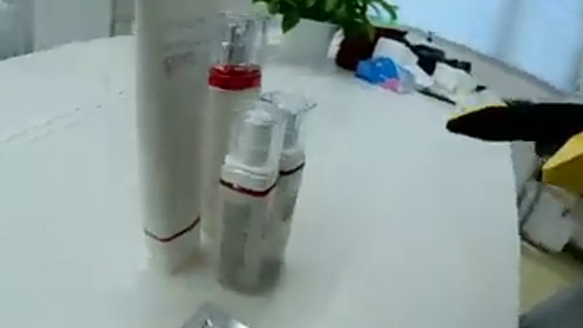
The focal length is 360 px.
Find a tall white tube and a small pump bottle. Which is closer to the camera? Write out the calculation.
Tall white tube: pixel (177, 2), depth: about 14.1 cm
Small pump bottle: pixel (248, 174), depth: about 18.1 cm
Comparison: 14.1 < 18.1
Closer: tall white tube
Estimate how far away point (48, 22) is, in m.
1.852
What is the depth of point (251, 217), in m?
0.195
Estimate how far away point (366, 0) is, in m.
0.824
